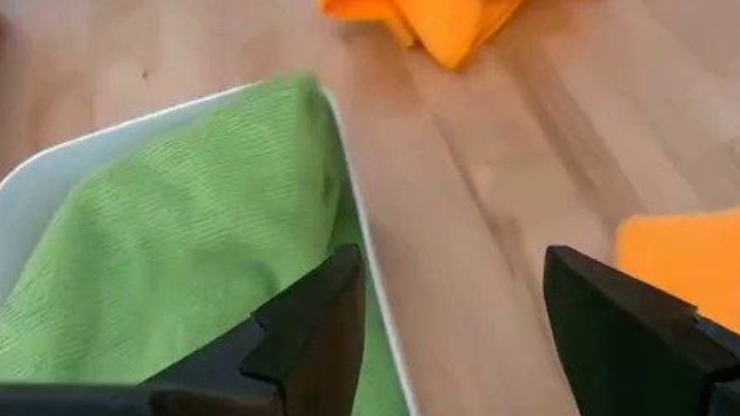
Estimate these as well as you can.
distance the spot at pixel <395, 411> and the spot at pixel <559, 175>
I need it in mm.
146 mm
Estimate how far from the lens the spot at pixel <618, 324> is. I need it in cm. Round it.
7 cm
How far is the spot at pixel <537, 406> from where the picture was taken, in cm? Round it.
22 cm
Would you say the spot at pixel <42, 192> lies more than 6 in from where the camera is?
yes
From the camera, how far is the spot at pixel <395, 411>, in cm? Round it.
18 cm
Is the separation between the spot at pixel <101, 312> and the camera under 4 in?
no
